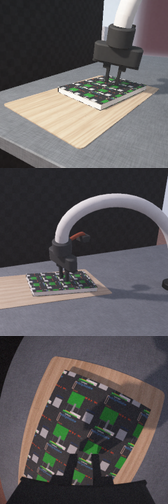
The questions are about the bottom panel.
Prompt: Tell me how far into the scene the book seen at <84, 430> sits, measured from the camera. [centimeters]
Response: about 16.0 cm

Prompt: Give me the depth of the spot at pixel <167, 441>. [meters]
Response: about 0.149 m

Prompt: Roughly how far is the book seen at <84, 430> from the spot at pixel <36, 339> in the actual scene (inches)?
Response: about 11.0 in

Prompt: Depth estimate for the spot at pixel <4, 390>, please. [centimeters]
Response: about 22.1 cm

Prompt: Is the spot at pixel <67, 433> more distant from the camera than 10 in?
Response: no

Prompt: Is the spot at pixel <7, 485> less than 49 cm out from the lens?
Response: yes

